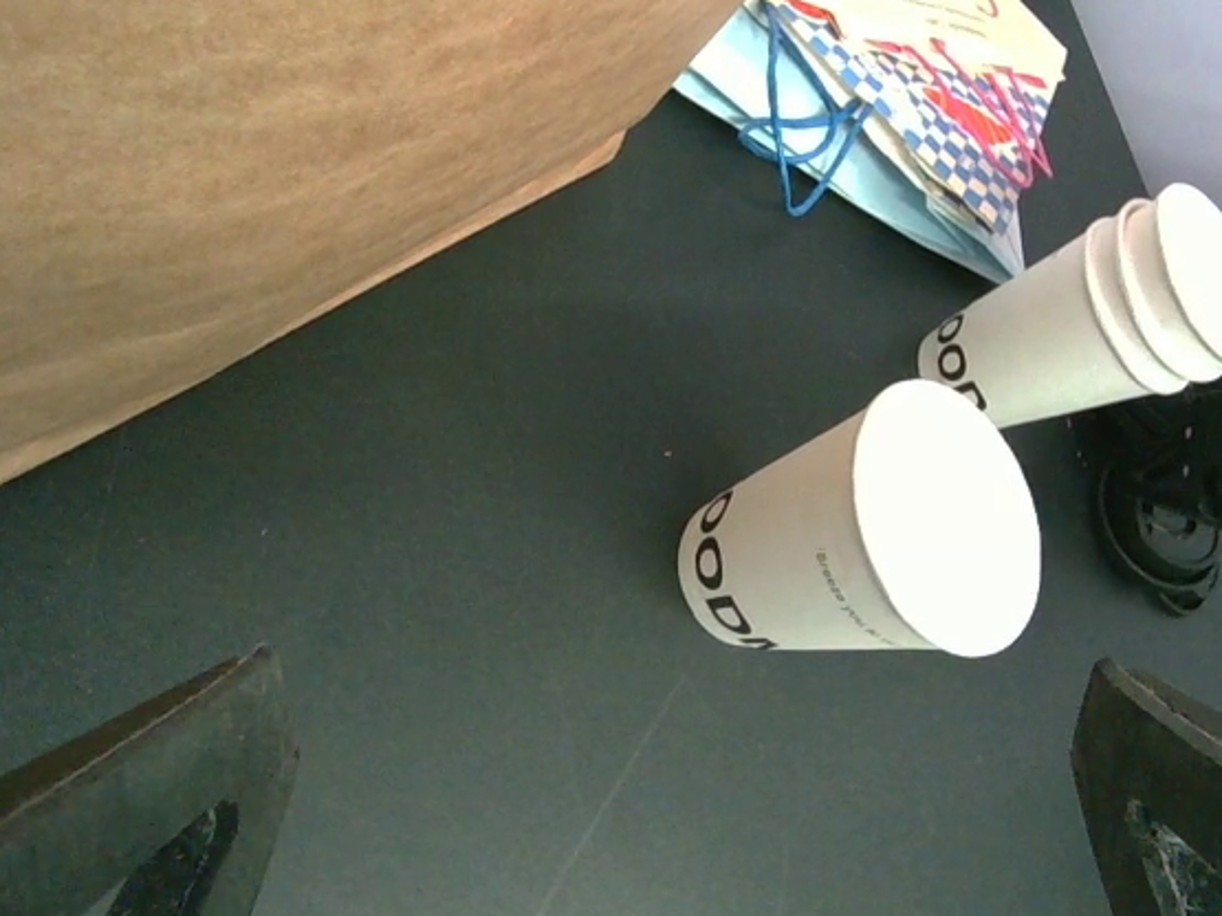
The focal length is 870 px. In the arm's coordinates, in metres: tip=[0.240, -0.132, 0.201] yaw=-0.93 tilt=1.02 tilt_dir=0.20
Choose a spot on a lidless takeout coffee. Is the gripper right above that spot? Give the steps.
Lidless takeout coffee: pixel (866, 540)
Where the gripper would land: (289, 765)
Gap right in the image: about 0.121 m
Gap up in the image: about 0.062 m
Image right, in the arm's axes = (cos(yaw), sin(yaw)) = (cos(-0.93), sin(-0.93)) = (0.598, -0.802)
Image up, in the arm's axes = (-sin(yaw), cos(yaw)) = (0.802, 0.598)
Move = gap right * image right + gap up * image up = 0.121 * (0.598, -0.802) + 0.062 * (0.802, 0.598) = (0.122, -0.060) m
Goal = tip + move = (0.240, -0.132) + (0.122, -0.060) = (0.362, -0.192) m
Length of the move = sqrt(0.122^2 + (-0.060)^2) = 0.136 m
Lined up (within 0.02 m)? 0.136 >= 0.02, so no
